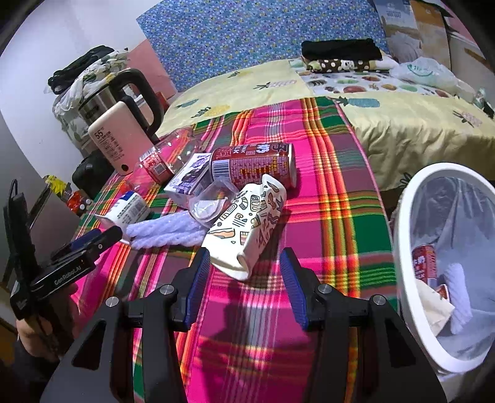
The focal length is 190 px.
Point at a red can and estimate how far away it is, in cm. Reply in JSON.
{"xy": [254, 166], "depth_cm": 17.8}
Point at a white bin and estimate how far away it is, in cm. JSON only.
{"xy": [399, 248], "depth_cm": 11.4}
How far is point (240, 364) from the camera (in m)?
0.107
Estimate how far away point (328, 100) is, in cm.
30.1
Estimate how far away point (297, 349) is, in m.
0.104
